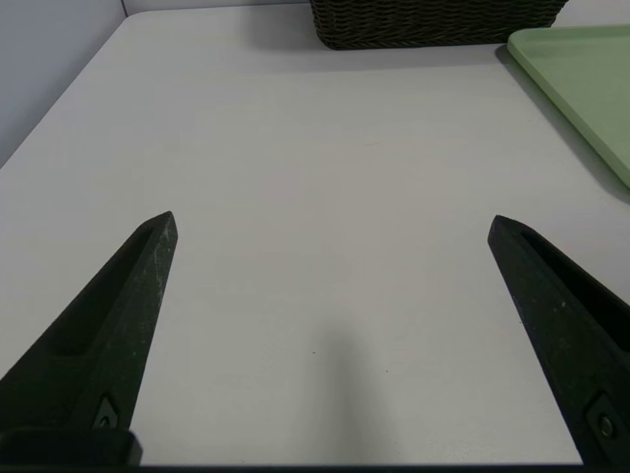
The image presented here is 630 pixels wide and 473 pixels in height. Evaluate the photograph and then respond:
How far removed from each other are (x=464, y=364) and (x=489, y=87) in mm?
274

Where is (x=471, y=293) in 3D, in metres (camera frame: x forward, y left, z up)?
(0.215, -0.079, -0.029)

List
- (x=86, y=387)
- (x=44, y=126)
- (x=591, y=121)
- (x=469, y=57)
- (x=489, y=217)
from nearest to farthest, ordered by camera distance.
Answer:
(x=86, y=387) → (x=489, y=217) → (x=591, y=121) → (x=44, y=126) → (x=469, y=57)

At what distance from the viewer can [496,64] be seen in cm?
40.5

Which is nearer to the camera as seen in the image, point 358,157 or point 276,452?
point 276,452

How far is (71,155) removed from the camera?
1.027ft

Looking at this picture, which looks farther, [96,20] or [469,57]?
[96,20]

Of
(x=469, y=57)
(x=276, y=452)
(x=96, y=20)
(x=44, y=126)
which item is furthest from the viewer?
(x=96, y=20)

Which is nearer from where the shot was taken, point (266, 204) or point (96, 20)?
point (266, 204)

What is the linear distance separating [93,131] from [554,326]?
353 millimetres

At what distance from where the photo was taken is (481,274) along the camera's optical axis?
224 mm

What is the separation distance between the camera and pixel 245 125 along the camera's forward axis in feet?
1.102

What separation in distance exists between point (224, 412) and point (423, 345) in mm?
93

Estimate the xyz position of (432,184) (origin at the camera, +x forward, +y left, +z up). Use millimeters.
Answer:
(279, -76, 34)

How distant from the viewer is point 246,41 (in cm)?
46.5

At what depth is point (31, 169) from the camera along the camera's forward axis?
302mm

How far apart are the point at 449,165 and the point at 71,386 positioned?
0.273m

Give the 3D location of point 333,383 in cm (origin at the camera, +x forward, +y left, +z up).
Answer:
(18.3, -0.8, -6.4)

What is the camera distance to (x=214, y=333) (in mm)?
202

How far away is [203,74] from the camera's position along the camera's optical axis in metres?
0.408

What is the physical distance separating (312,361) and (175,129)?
0.231 metres

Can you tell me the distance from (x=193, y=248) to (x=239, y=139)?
0.115 metres

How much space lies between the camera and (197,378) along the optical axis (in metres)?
0.185
